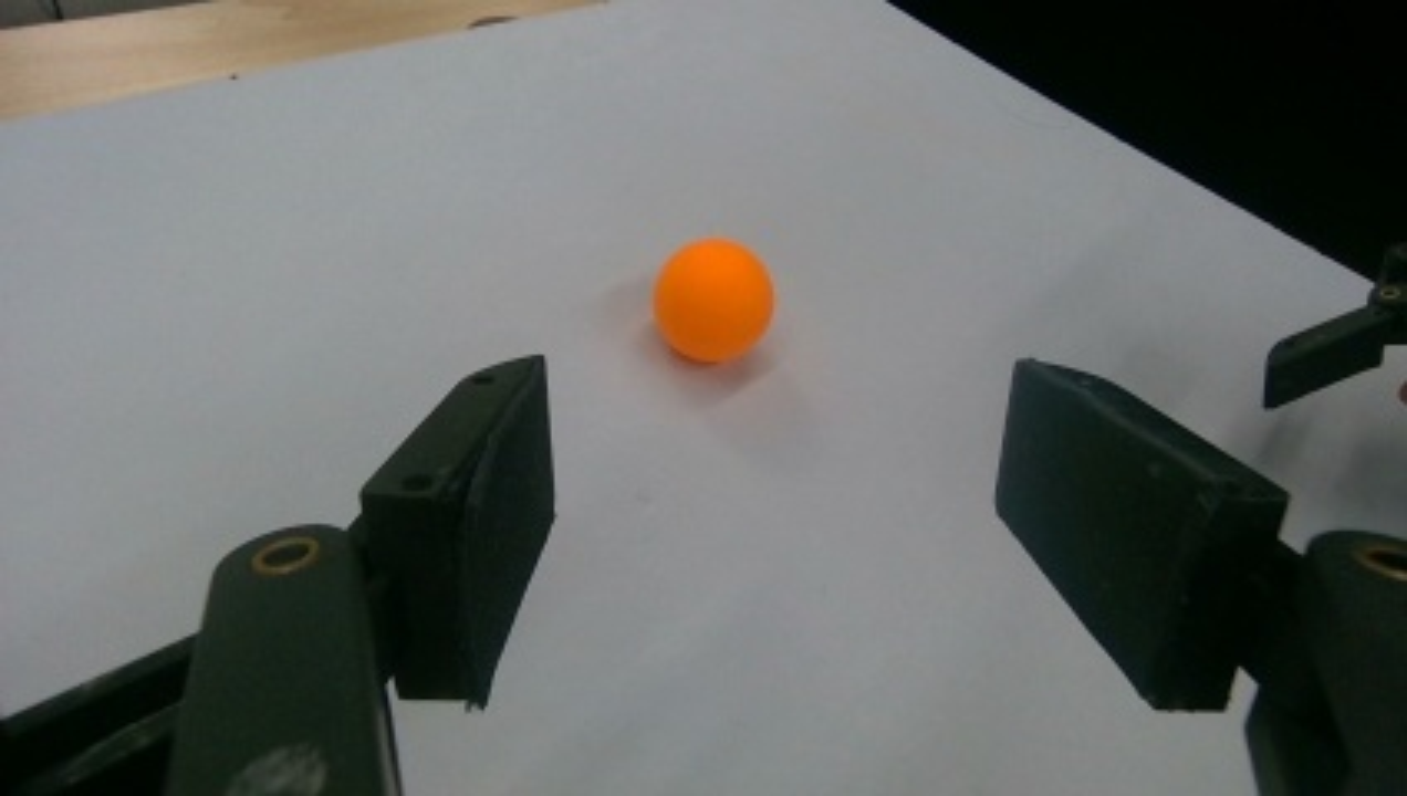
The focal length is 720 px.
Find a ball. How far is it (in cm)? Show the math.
Location: (715, 300)
Opposite edges: (713, 240), (713, 366)
Span in the image = 366 - 240 = 126 px
Physical span ≈ 4.1 cm
Distance = focal length * physical span / span in the image = 720 * 4.1 / 126 = 23.4 cm
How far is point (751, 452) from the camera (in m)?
0.230
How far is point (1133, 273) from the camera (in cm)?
34.4
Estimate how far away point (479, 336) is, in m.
0.236
